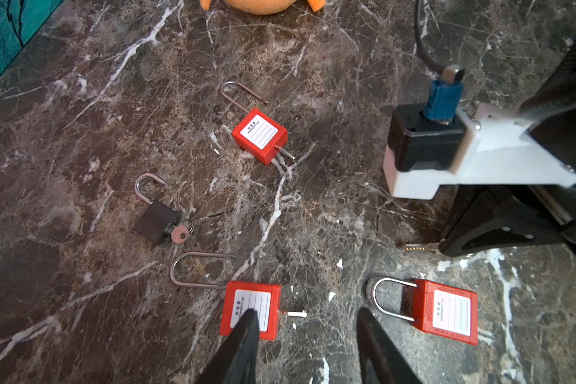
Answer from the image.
[request] Which way would a fan aimed from the small dark padlock at (160, 218) at the red padlock at (443, 306) push the air, left or right as seen by the camera?
[a] right [b] left
[reply] [a] right
[request] Which side of the photo is the red padlock at (443, 306) on, left or right?
[a] left [b] right
[reply] [b] right
[request] A gripper heading camera-left to come level with the small dark padlock at (160, 218) halts here. Which error is this, overshot or stopped short?
[a] overshot [b] stopped short
[reply] [b] stopped short
[request] If the image is covered over from the top downward, is the small dark padlock at (160, 218) hidden before the red padlock at (443, 306)?
[a] no [b] yes
[reply] [b] yes
